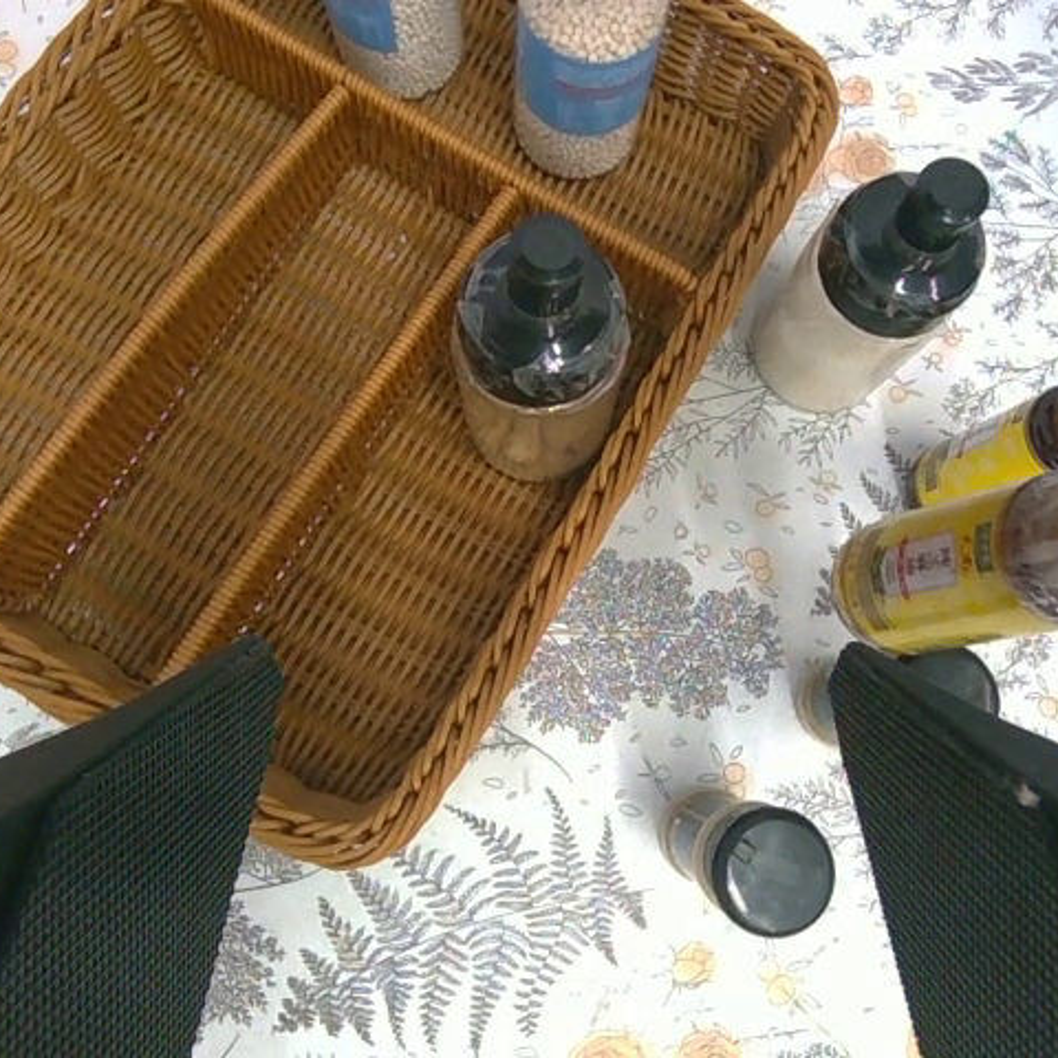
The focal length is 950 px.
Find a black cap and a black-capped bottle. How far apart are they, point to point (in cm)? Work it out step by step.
Black cap: pixel (770, 860), depth ≈ 30.5 cm
Black-capped bottle: pixel (887, 270), depth ≈ 33.7 cm
Gap across the image ≈ 20.5 cm
Depth gap = 33.7 - 30.5 = 3.2 cm
Distance = sqrt(gap across the image^2 + depth gap^2) = sqrt(20.5^2 + 3.2^2) = 20.7 cm
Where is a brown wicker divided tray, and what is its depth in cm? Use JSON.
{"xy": [102, 439], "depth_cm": 37.5}
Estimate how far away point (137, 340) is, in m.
0.364
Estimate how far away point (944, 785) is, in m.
0.107
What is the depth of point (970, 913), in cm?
10.0
